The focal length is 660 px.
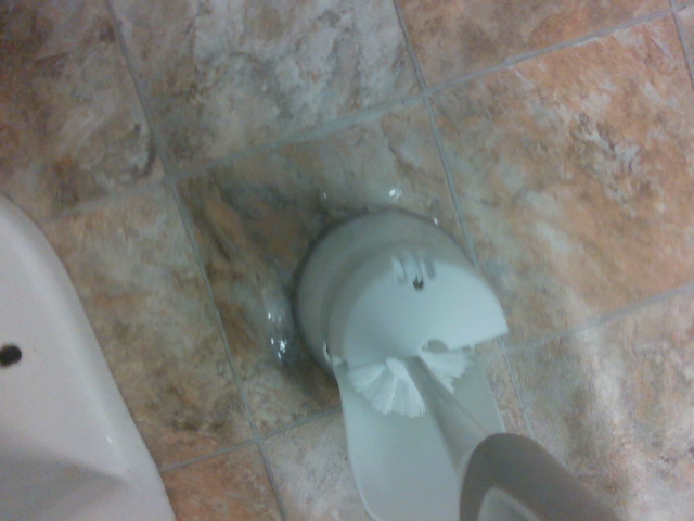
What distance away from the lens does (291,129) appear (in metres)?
0.487

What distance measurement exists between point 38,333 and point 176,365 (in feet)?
0.320

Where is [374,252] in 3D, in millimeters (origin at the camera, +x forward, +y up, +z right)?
(377, 1, 15)

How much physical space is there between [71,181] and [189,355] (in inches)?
6.03

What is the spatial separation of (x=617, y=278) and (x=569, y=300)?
40mm

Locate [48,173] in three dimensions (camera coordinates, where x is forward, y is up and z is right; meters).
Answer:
(0.482, 0.058, -0.217)

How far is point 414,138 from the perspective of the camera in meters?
0.491

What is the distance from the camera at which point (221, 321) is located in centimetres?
49.5

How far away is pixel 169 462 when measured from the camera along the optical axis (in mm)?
500

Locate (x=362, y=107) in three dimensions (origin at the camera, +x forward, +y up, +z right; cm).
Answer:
(48.8, 10.8, 1.1)

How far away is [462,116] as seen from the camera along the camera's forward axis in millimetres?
491

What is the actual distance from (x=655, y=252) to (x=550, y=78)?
0.506ft

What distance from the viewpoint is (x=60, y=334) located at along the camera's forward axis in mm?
471

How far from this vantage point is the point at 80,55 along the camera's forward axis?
1.559 feet

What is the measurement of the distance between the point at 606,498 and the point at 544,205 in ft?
0.769

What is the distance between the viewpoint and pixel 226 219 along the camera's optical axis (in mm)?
489

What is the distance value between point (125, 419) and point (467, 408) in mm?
254

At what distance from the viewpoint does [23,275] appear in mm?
466
